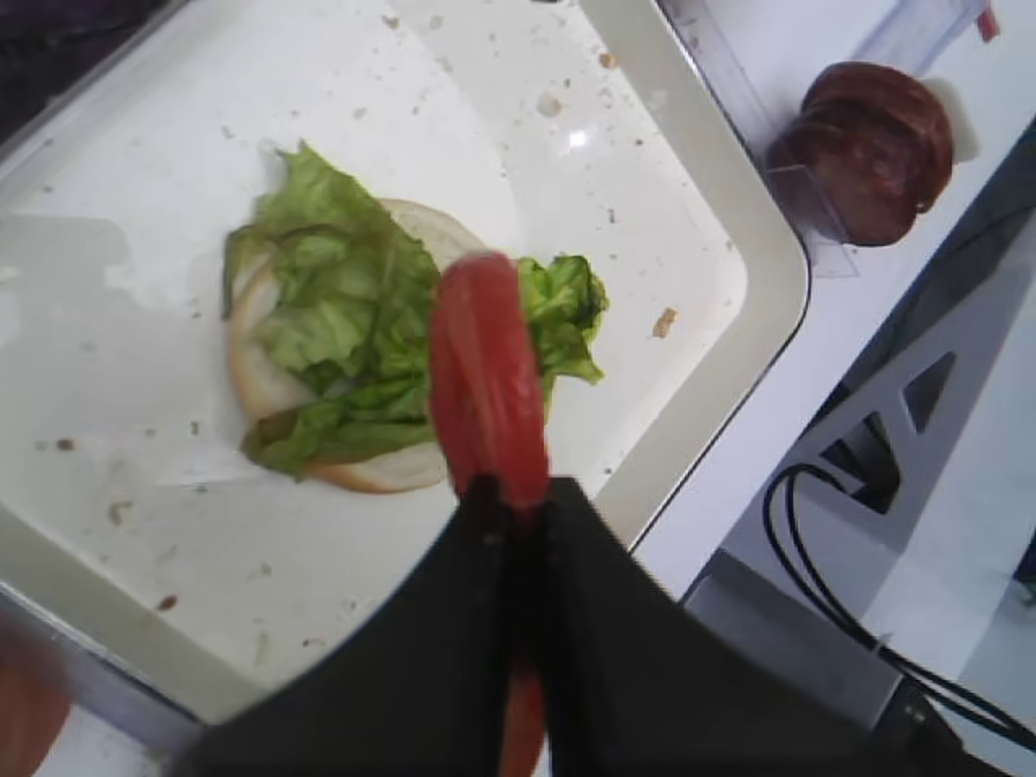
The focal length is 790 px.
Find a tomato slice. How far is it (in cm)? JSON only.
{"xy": [488, 397], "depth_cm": 11.1}
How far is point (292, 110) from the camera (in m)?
0.24
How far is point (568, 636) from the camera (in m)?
0.08
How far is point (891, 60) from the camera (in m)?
0.35
